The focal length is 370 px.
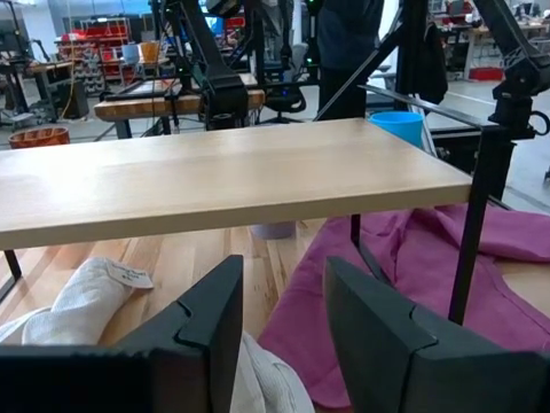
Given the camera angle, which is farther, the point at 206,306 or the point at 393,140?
the point at 393,140

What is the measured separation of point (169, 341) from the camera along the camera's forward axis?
59 millimetres

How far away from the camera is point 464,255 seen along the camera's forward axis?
0.241 m

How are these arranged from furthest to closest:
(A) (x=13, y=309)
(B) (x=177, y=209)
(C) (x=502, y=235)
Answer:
(C) (x=502, y=235) → (A) (x=13, y=309) → (B) (x=177, y=209)

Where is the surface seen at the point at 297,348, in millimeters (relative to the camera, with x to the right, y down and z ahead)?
(17, 113, 297)

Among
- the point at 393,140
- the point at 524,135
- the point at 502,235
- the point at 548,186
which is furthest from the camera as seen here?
the point at 548,186

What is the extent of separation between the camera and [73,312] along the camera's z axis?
0.286m

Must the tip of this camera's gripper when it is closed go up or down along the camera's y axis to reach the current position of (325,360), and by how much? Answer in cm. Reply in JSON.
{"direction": "down", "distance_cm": 9.9}

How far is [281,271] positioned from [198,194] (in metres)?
0.196

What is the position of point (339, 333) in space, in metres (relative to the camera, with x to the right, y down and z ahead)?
(0.016, 0.031, 0.091)

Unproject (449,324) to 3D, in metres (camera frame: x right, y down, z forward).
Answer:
(0.031, 0.021, 0.068)

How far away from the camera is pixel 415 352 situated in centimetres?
5.9

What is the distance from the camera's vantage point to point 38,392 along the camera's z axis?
34 mm

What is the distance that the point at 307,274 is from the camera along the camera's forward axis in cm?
37.5

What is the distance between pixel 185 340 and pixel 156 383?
25mm

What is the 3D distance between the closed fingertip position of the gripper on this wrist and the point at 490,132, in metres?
0.168

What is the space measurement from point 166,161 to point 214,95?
445 millimetres

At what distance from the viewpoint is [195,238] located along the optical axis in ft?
1.540

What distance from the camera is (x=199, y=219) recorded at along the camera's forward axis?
20.6 cm

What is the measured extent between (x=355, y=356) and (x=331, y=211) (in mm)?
135

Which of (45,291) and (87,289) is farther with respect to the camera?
(45,291)

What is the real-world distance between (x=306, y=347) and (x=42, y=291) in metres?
0.287

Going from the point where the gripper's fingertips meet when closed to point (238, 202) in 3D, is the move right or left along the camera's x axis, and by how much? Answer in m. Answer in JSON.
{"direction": "left", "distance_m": 0.025}

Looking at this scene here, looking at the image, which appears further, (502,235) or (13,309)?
(502,235)

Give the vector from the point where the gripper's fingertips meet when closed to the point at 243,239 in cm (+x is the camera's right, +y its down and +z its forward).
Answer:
(-4.5, 2.1, 35.6)

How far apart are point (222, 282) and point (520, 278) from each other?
392 millimetres

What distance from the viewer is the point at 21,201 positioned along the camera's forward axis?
0.230 meters
